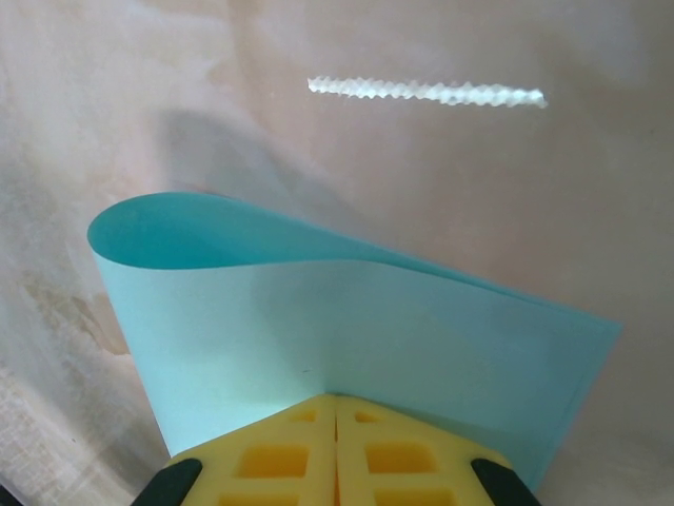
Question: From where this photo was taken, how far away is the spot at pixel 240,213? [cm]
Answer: 8.2 centimetres

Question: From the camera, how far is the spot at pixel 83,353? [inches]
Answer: 6.3 inches

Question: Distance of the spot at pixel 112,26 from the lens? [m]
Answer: 0.081 metres

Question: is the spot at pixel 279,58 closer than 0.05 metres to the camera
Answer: no

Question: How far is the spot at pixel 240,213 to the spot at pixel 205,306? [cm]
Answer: 2.7 centimetres

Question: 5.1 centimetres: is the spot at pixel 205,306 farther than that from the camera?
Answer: yes

